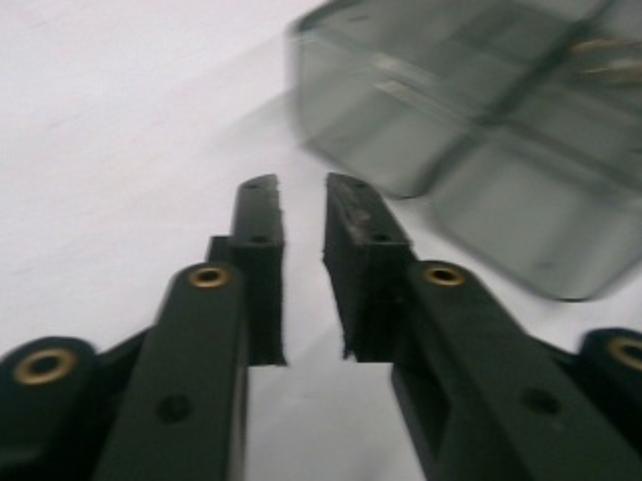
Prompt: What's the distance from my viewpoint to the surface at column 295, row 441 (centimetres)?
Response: Approximately 11.7 cm.

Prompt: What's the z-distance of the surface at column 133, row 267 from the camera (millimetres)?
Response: Close to 142 mm.

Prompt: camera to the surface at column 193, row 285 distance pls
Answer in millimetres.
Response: 72 mm or so.

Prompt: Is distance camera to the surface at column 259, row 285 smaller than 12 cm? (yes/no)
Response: Yes.

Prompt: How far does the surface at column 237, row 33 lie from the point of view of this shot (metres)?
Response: Close to 0.230 m.

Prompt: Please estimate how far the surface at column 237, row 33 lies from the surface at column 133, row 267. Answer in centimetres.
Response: Somewhere around 15.0 cm.

